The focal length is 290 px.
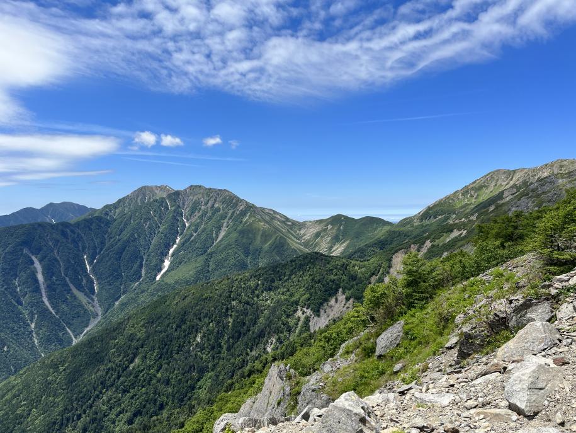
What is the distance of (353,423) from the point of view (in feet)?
43.3

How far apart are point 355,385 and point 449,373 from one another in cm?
1331

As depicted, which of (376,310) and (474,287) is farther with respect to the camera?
(376,310)

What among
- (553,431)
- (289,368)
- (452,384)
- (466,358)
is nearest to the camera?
(553,431)

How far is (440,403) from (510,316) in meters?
9.77

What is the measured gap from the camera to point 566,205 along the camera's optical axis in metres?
40.0

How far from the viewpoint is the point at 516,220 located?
65375 mm

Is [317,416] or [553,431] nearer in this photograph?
[553,431]

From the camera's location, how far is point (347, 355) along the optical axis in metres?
40.1

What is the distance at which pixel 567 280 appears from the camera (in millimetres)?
19328

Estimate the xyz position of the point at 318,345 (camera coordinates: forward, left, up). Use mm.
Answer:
(59000, -6337, -26381)

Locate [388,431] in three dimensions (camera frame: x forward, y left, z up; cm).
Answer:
(1273, -446, -951)

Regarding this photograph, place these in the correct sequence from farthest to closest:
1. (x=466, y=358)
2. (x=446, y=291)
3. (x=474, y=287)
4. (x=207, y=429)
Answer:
(x=207, y=429) → (x=446, y=291) → (x=474, y=287) → (x=466, y=358)

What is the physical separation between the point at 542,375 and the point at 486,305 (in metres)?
12.5

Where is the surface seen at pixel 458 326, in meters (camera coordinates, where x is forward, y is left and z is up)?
(24.92, -14.80, -9.56)

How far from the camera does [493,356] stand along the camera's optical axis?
17.4 m

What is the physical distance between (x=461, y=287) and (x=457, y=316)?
27.2 feet

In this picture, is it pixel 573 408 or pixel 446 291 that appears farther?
pixel 446 291

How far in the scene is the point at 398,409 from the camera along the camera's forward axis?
1562 cm

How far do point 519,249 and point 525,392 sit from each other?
125 feet

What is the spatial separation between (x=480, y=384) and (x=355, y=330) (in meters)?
37.4

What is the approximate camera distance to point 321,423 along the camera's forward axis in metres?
14.0

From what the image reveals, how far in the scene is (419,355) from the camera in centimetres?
2580
